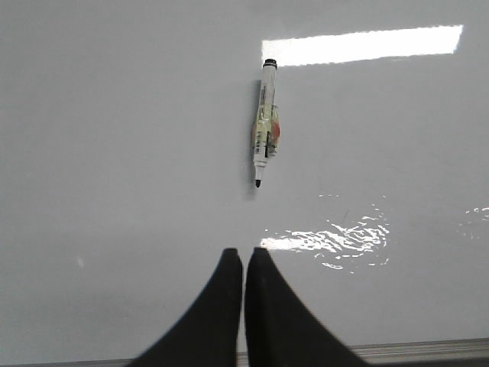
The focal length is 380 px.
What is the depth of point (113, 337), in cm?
36.2
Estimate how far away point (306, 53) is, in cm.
43.1
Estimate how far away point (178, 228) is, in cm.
38.6
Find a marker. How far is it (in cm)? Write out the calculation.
Position in the image: (265, 139)
Opposite edges: (265, 166), (267, 59)
Apparent size = √((267 - 265)² + (166 - 59)²) = 107 px
Real size ≈ 11.3 cm
Depth = focal length · real size / apparent size = 380 · 11.3 / 107 = 40.1 cm
